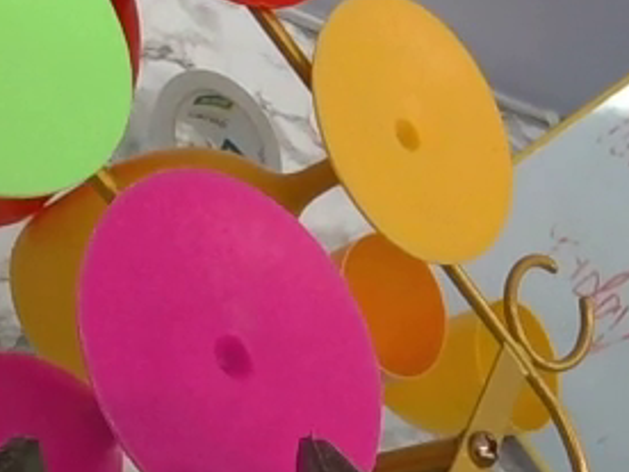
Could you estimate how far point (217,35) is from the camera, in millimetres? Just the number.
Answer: 712
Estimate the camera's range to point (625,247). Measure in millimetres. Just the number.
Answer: 754
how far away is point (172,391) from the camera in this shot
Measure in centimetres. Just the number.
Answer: 15.4
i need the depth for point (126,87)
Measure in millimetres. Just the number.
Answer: 169
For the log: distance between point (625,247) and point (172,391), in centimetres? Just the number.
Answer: 66.0
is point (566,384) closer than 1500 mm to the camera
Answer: yes
